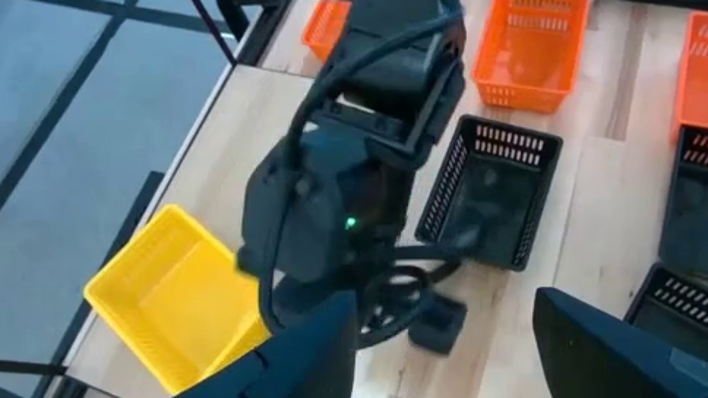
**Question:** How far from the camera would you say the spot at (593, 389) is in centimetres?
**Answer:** roughly 7.4 cm

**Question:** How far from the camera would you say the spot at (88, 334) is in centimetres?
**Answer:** roughly 52.8 cm

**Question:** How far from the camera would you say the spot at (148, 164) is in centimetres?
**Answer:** roughly 176.3 cm

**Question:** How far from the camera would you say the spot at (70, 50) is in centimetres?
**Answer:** roughly 212.4 cm

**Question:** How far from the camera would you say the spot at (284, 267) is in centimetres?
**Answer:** roughly 27.3 cm

